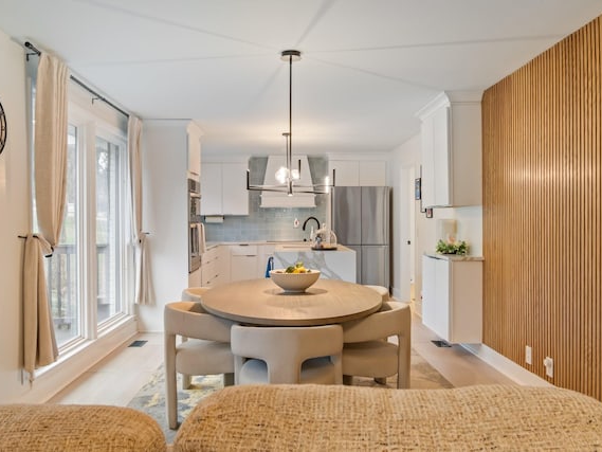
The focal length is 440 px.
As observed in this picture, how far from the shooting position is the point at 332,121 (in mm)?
5110

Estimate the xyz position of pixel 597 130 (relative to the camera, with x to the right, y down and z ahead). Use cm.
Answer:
(173, -56, 261)

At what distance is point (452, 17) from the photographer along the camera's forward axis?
2.49 meters

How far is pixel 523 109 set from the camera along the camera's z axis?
3417 mm

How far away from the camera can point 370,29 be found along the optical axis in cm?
265

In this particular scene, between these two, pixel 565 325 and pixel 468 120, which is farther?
pixel 468 120

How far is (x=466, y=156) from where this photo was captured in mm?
4075

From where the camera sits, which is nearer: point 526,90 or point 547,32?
point 547,32

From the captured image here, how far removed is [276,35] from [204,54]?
0.59 m

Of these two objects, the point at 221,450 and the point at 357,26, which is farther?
the point at 357,26

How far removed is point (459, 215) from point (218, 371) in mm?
3047

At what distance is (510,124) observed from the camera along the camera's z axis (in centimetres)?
361

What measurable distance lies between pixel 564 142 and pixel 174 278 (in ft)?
13.0

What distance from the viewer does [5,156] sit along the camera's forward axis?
2.71 m

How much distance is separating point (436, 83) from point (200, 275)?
365 cm

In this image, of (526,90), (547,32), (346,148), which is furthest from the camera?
(346,148)

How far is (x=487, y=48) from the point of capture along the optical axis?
2.98 meters

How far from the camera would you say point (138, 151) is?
4.77 metres

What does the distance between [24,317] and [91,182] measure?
1459 millimetres

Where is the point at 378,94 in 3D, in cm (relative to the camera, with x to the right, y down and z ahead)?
(71, -121, 406)

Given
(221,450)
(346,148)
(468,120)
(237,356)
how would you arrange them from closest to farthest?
(221,450)
(237,356)
(468,120)
(346,148)

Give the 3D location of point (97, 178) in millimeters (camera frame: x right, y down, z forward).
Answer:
(-2041, -478, 4377)

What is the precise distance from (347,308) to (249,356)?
2.14 ft
